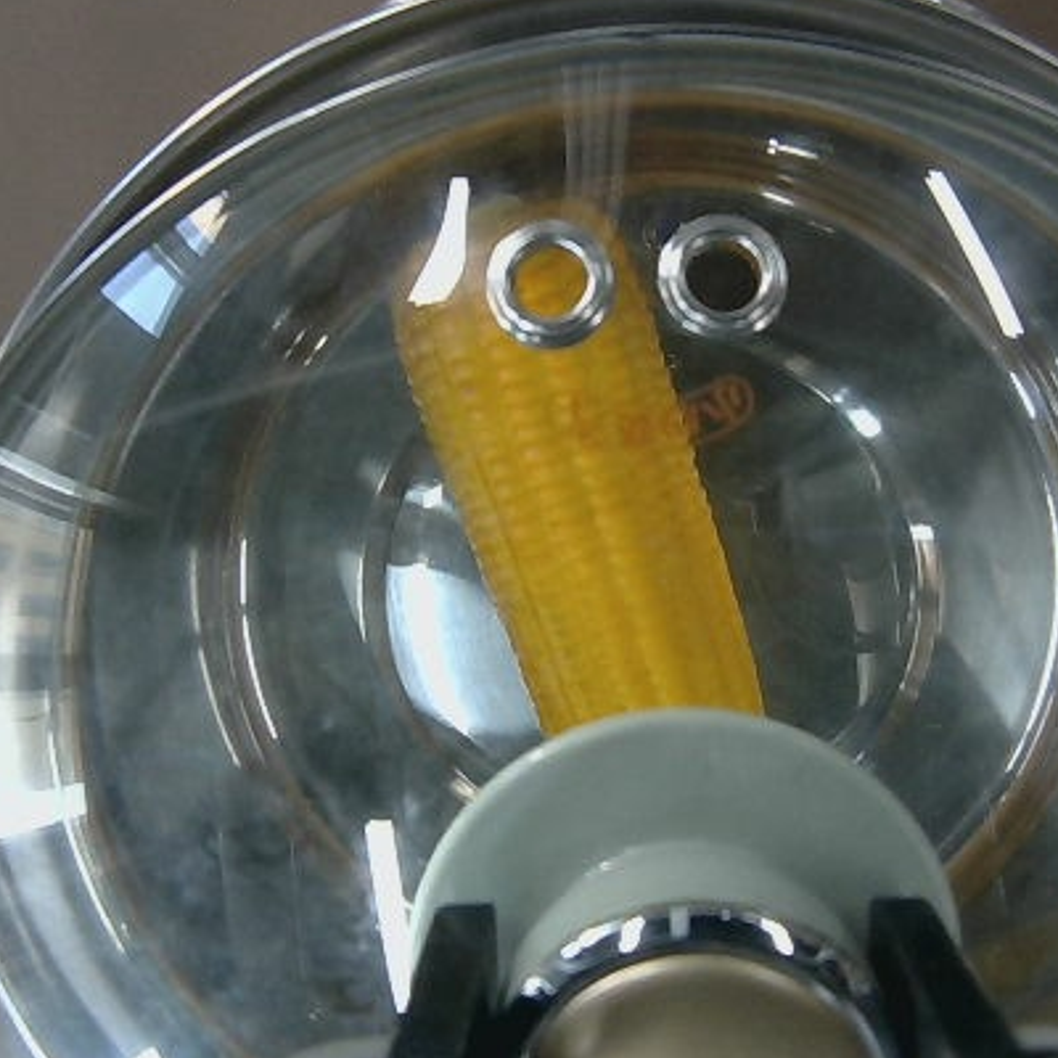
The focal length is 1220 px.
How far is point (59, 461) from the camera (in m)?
0.20
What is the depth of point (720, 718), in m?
0.15
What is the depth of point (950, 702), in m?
0.28
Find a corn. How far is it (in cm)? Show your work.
Pixel: (562, 443)
Edges: (458, 507), (688, 437)
Size in the image = √((688 - 458)² + (507 - 437)²) = 240 px
Physical size ≈ 4.7 cm
Depth = focal length × physical size / size in the image = 1220 × 4.7 / 240 = 23.9 cm
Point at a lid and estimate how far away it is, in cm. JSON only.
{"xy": [644, 324], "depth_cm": 23.1}
